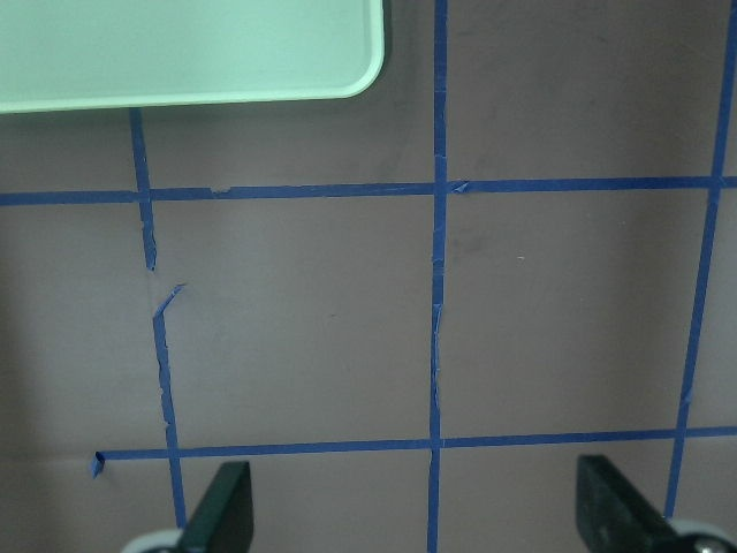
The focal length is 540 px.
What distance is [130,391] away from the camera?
0.477 metres

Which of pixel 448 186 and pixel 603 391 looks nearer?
pixel 448 186

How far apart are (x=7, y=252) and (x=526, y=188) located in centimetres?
43.5

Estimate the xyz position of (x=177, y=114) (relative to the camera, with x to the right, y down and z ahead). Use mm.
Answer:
(-151, -129, 420)

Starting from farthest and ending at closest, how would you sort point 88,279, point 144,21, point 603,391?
point 603,391 > point 88,279 > point 144,21

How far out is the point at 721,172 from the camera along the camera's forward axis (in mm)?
449

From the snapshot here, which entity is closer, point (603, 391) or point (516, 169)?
point (516, 169)

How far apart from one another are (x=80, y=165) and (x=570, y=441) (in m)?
0.496

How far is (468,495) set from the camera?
1.700 ft

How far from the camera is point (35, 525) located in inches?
19.97

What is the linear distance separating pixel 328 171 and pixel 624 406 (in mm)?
349

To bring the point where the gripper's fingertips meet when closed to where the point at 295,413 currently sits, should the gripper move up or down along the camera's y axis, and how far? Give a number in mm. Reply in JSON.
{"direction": "down", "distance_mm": 65}

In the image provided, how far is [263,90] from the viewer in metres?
0.415

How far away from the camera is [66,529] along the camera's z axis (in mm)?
509

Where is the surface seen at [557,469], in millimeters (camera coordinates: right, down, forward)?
(181, 184, 515)

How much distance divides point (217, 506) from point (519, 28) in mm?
412

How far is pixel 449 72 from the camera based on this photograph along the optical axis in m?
0.420

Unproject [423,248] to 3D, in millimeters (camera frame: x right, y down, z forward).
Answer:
(45, -26, 455)

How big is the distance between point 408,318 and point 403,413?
0.092 meters

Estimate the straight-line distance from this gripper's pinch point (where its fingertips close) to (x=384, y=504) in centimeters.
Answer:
39.1

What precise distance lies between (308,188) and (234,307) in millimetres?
121

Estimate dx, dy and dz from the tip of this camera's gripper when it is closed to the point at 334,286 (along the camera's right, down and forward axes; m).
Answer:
(-0.043, -0.051, 0.300)

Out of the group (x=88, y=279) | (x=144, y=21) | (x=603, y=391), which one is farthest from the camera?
(x=603, y=391)

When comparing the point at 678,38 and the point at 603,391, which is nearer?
the point at 678,38

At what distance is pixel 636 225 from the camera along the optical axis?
0.458 meters

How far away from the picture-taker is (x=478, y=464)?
510 millimetres

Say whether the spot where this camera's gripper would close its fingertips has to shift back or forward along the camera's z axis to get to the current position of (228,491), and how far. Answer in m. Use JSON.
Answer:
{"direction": "back", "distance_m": 0.033}
